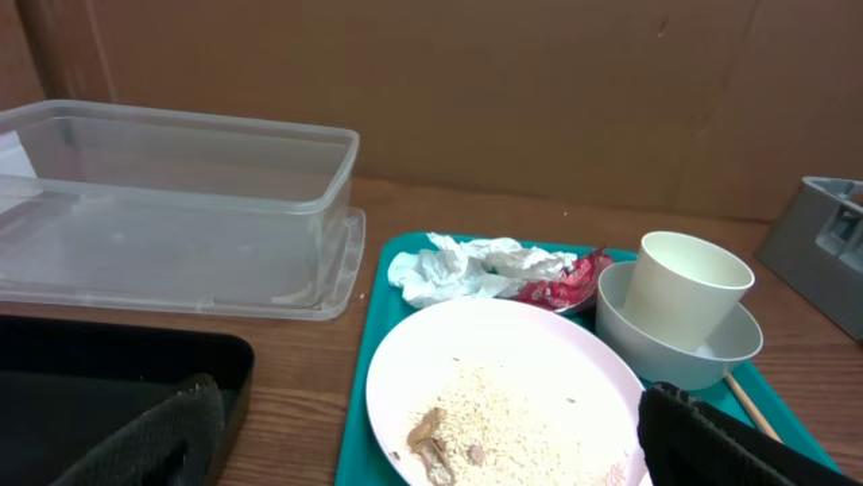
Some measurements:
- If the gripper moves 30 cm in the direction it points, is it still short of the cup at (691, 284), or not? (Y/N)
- N
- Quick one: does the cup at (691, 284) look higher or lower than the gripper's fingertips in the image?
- Higher
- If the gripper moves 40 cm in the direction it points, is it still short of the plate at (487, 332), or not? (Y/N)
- N
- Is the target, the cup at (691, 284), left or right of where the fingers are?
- Right
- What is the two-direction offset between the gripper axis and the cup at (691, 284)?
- Right 17.4 cm / down 8.0 cm
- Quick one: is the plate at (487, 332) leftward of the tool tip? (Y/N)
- N
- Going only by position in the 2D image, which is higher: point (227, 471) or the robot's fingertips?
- The robot's fingertips
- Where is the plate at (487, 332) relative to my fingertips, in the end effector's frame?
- Right 4.3 cm / down 14.2 cm / forward 20.8 cm
